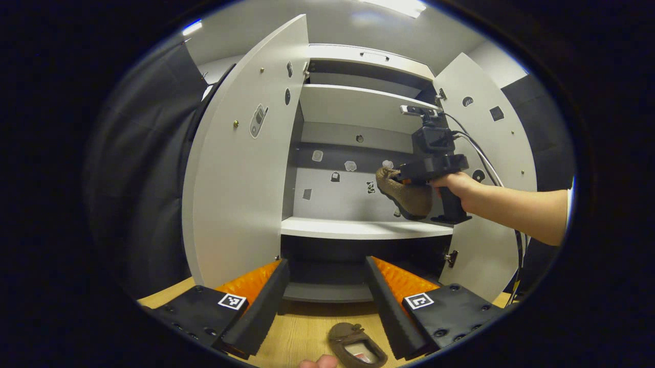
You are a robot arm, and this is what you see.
Input: Let me know the depth of the spot at x=248, y=256. Round it. Tell me briefly.
Output: Somewhere near 17cm.
Input: Let me know the depth of the spot at x=399, y=246. Round it. Tell me briefly.
Output: Somewhere near 58cm.
Input: Let me know the depth of the spot at x=344, y=181. Round it. Tell me briefly.
Output: Somewhere near 63cm.
Input: Let me know the depth of the spot at x=274, y=250. Round it. Tell me briefly.
Output: Somewhere near 29cm.
Input: Let me know the depth of the spot at x=205, y=256. Round it. Tell me briefly.
Output: Somewhere near 9cm.
Input: Let me know the depth of the spot at x=354, y=255. Round it. Tell me briefly.
Output: Somewhere near 57cm.
